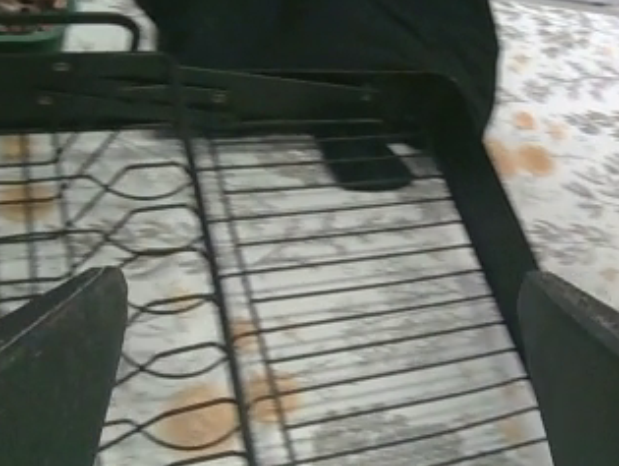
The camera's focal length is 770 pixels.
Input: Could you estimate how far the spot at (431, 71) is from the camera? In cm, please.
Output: about 48.4 cm
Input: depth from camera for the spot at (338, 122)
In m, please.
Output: about 0.493 m
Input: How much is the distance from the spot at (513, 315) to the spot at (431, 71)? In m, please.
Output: about 0.160 m
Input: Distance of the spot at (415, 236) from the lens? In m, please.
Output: about 0.501 m
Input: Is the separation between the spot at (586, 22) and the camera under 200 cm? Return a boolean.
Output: true
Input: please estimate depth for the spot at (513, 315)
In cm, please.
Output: about 44.8 cm
